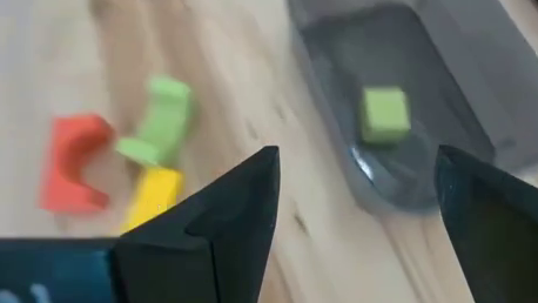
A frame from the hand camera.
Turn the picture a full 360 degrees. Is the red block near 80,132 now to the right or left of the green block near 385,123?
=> left
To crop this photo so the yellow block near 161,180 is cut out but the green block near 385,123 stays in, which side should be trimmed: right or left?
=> left
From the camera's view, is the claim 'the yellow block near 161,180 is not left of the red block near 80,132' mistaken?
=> no
